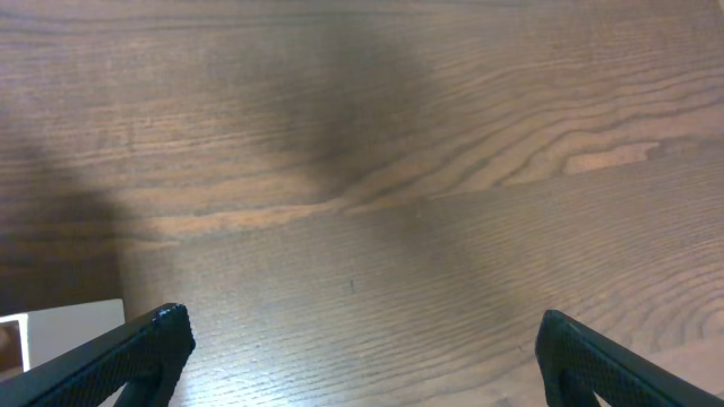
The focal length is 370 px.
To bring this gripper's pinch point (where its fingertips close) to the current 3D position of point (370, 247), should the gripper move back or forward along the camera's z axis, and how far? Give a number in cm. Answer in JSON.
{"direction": "forward", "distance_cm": 22.5}

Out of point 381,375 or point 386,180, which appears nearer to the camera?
point 381,375

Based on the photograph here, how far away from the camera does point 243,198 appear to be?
312mm

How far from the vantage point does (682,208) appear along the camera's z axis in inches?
14.89

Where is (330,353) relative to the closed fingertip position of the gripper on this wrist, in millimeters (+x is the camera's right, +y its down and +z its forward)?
(-22, 88, 203)

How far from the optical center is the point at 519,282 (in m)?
0.335

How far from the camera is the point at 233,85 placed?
33.0 cm

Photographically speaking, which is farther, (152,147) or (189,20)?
(189,20)

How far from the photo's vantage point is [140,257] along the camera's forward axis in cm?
29.1

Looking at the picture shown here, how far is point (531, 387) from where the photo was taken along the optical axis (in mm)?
317

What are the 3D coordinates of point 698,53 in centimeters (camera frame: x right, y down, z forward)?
(39.6, -17.3, 42.4)

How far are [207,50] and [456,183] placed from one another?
26.0 centimetres

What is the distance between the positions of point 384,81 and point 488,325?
24.4 cm

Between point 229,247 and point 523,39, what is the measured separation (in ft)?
1.195

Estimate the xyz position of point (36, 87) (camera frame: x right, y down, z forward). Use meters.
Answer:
(-0.269, -0.096, 0.303)

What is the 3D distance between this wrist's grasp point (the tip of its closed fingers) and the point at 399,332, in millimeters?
231

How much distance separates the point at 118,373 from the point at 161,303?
24.5cm

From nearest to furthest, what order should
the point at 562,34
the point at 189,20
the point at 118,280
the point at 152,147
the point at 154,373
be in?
1. the point at 154,373
2. the point at 118,280
3. the point at 152,147
4. the point at 189,20
5. the point at 562,34

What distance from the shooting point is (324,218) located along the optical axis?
31.9cm

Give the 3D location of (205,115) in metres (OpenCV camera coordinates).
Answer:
(-0.134, -0.076, 0.321)

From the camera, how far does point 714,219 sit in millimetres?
381

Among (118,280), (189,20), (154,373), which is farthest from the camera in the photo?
(189,20)

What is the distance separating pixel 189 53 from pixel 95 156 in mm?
120

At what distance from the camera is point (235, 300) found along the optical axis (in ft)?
0.968

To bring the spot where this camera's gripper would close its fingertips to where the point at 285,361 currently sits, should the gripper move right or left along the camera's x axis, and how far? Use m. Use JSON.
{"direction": "left", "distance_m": 0.058}

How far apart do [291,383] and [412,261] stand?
140 mm
